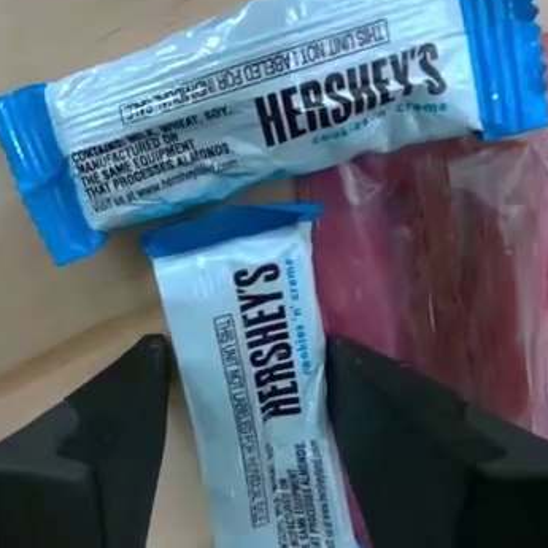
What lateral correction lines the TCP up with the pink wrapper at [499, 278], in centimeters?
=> 5.0 right
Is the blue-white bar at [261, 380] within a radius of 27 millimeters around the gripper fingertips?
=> yes
